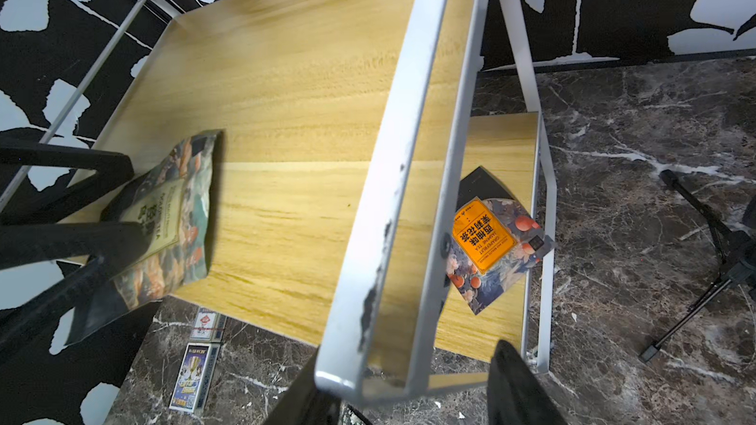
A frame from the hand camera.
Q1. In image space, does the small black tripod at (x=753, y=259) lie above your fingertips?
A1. Yes.

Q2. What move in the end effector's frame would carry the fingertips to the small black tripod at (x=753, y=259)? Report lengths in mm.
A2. Move the gripper 269mm right, 84mm down and 135mm forward.

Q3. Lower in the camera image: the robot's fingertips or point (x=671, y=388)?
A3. In the camera image, point (x=671, y=388) appears lower than the robot's fingertips.

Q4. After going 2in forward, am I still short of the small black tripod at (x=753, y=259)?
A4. Yes.

